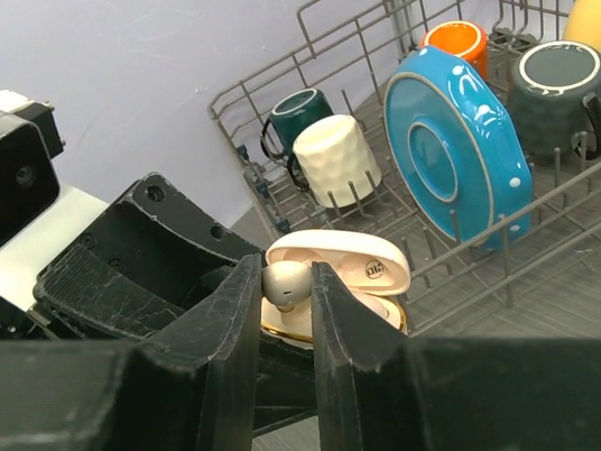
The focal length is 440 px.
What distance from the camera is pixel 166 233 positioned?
0.598 feet

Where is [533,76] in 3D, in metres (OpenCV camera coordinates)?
(0.234, -0.150, 0.440)

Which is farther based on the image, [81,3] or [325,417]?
[81,3]

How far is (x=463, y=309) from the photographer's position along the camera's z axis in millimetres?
443

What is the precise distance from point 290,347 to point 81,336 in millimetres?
77

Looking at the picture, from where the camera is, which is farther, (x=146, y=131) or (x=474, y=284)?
(x=146, y=131)

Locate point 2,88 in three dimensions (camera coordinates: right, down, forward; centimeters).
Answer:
(-33.4, -15.4, 48.0)

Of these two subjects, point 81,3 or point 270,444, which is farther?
point 81,3

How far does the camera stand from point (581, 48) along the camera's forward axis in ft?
1.432

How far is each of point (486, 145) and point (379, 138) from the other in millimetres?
355

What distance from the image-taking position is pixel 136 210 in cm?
18.0

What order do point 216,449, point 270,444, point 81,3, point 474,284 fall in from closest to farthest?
point 216,449 < point 270,444 < point 474,284 < point 81,3

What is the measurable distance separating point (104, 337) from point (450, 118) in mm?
289

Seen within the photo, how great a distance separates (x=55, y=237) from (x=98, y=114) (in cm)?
44.0

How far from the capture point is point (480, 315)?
0.433 m

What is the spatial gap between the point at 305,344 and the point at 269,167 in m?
0.554

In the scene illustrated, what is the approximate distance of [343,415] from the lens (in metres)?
0.075

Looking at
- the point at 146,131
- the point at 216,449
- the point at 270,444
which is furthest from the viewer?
the point at 146,131

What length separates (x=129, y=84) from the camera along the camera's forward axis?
0.570 m

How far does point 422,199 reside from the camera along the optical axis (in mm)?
467

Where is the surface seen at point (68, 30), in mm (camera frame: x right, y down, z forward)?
(-272, -228, 503)

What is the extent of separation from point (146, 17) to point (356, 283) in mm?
537

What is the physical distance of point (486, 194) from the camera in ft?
1.117
